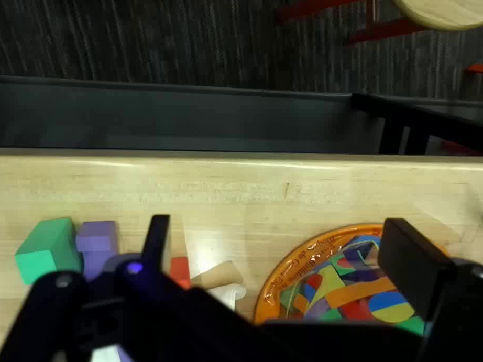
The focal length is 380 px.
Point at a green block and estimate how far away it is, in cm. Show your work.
Location: (46, 254)
Edge pixels: (14, 258), (74, 243)
Size in pixels = sqrt((74 - 14)^2 + (258 - 243)^2) = 62 px
Actual size: about 6.8 cm
Distance = focal length * actual size / size in pixels = 380 * 6.8 / 62 = 41.7 cm
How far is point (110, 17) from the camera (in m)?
1.312
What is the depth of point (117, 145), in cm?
147.0
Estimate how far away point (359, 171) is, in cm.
46.1
